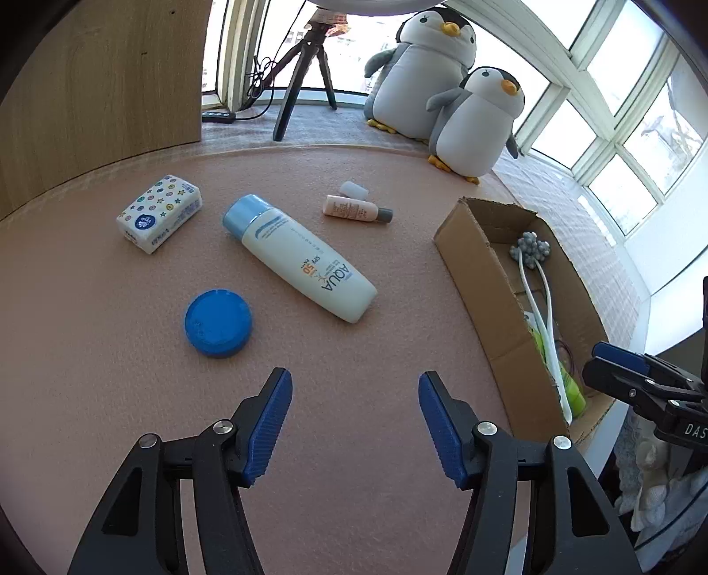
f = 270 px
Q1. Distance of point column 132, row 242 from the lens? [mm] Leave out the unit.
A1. 184

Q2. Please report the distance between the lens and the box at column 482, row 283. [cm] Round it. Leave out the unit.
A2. 23

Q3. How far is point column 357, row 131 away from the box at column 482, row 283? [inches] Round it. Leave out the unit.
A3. 14

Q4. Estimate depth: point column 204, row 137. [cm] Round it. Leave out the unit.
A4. 30

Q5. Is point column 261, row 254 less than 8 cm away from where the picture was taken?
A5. No

